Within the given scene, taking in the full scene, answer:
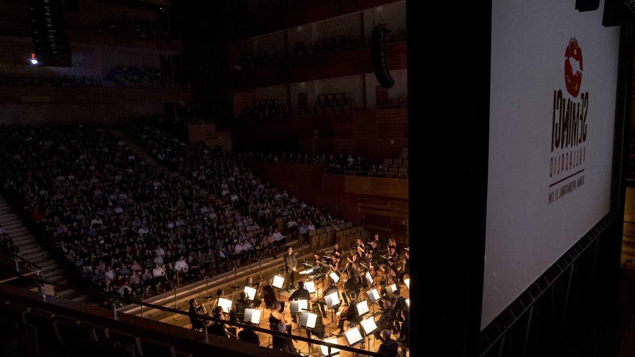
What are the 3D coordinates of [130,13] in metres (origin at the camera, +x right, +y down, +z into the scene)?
(-12.01, -10.62, 25.39)

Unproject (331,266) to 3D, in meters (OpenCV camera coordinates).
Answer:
(0.35, 2.20, 9.84)

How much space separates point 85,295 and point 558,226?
1024 cm

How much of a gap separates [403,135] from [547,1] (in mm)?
11044

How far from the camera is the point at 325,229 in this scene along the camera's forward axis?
14.6 meters

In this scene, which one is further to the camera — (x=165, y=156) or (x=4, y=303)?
(x=165, y=156)

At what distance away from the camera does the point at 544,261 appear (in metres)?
5.54

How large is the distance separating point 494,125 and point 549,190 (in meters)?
2.30

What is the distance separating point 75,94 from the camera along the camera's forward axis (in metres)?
20.3

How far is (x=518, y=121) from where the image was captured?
4.18 metres

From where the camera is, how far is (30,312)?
15.8 feet

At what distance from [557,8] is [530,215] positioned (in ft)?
9.36

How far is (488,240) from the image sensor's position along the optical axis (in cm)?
379

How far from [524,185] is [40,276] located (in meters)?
7.06

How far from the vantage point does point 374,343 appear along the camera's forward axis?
7.59 meters

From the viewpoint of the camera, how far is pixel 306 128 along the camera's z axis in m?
19.5

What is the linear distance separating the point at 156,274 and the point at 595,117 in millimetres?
9986

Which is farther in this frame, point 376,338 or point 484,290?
point 376,338

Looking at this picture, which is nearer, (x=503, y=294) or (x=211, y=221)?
(x=503, y=294)

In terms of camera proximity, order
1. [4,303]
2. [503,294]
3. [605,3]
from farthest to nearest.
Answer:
[605,3], [4,303], [503,294]

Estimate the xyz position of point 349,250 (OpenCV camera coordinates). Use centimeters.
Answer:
(114, 261, 1423)

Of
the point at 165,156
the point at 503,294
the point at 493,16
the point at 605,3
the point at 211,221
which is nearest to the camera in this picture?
the point at 493,16

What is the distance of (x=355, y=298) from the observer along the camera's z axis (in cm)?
865
